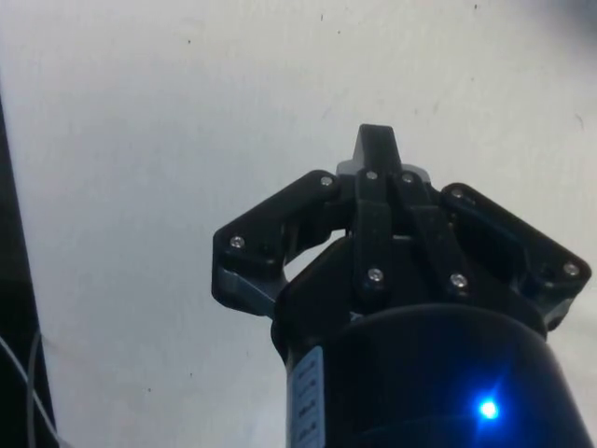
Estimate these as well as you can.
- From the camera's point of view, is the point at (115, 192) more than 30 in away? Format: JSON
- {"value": false}
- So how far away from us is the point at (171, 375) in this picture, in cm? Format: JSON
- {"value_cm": 66.0}
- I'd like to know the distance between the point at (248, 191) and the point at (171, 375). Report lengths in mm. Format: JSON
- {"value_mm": 253}
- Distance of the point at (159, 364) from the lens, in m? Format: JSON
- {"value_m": 0.653}
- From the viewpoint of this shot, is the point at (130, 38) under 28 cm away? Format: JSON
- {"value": false}
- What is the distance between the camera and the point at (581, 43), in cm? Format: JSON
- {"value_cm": 47.6}
